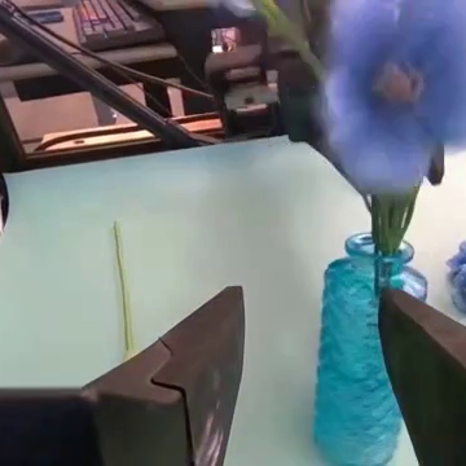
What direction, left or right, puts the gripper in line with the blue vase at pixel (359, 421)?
right
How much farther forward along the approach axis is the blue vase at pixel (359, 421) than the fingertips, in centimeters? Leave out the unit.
7.5
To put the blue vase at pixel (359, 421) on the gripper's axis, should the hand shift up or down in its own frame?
down
